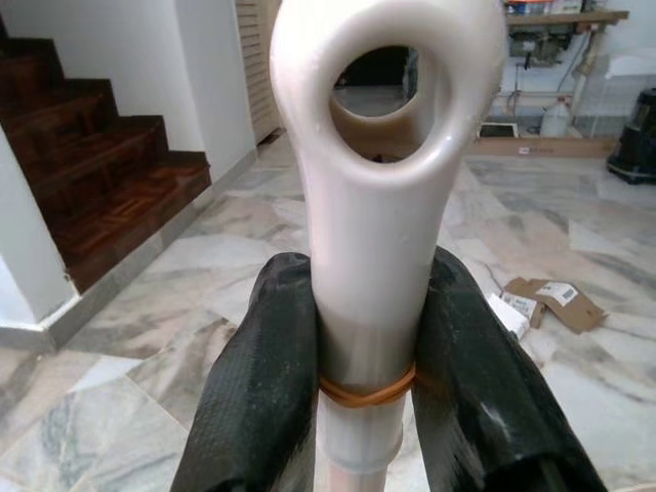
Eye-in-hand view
Q1. how far away is the broom handle at pixel column 373, row 256 from the camera in this shot
A1. The broom handle at pixel column 373, row 256 appears at a camera distance of 0.064 m.

Q2. Quick one: the point at column 522, row 353 or the point at column 629, row 406, which is farther out from the camera?
A2. Between the point at column 629, row 406 and the point at column 522, row 353, the object deeper in the scene is the point at column 629, row 406.

Q3. How far back from the lens is the point at column 636, row 446?
A3. As far as I can tell, the point at column 636, row 446 is 0.850 m from the camera.

Q4. Has the point at column 28, row 284 got more than 3 m of space between it and the camera?
A4. no

